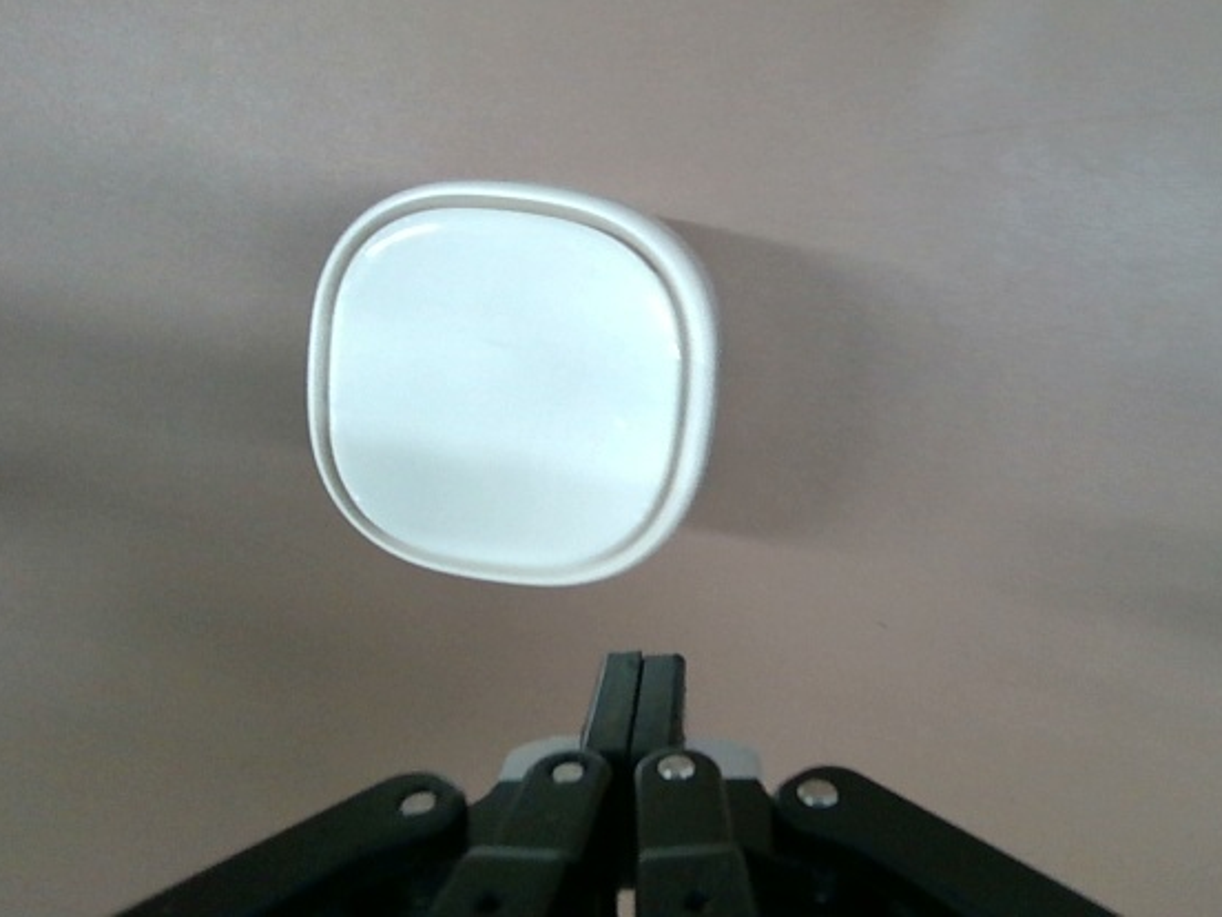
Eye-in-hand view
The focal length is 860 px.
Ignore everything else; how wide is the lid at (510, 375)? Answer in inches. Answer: Just about 5.3 inches.
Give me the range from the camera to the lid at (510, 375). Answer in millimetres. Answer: 274 millimetres or so.
